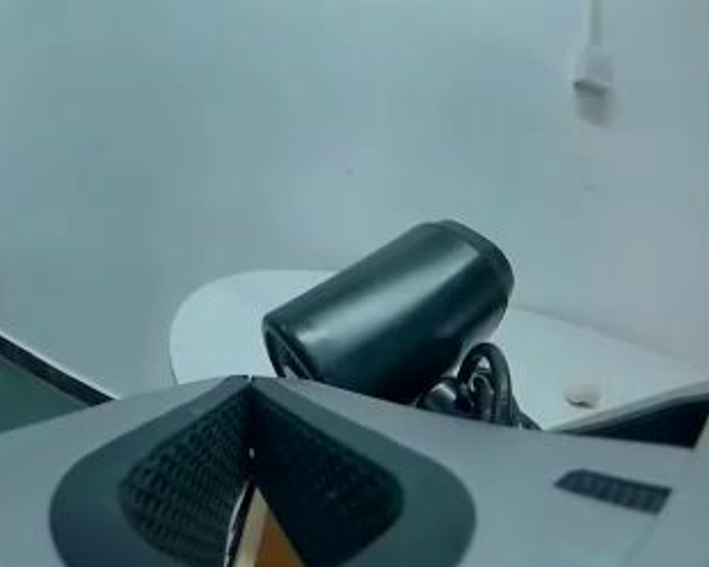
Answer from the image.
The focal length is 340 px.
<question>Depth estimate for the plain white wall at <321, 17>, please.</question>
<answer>66.1 cm</answer>
